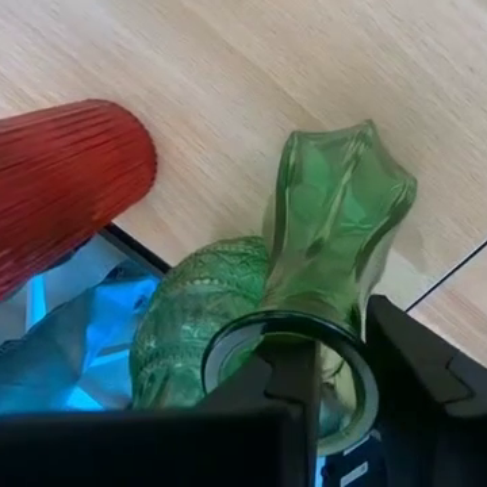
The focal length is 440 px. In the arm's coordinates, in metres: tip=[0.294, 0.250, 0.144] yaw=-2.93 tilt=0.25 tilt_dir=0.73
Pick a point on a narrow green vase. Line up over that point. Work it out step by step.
Narrow green vase: pixel (329, 244)
Where the gripper would land: (349, 314)
Offset right in the image ≈ -0.008 m
Offset up in the image ≈ 0.012 m
Image right, in the arm's axes = (cos(yaw), sin(yaw)) = (cos(-2.93), sin(-2.93)) = (-0.978, -0.210)
Image up, in the arm's axes = (-sin(yaw), cos(yaw)) = (0.210, -0.978)
Move = offset right × image right + offset up × image up = -0.008 × (-0.978, -0.210) + 0.012 × (0.210, -0.978) = (0.010, -0.010) m
Goal = tip + move = (0.294, 0.250) + (0.010, -0.010) = (0.304, 0.240) m
Distance to move = √(0.010² + (-0.010)²) = 0.014 m
Lined up before moving (within 0.02 m)? 0.014 < 0.02, so yes
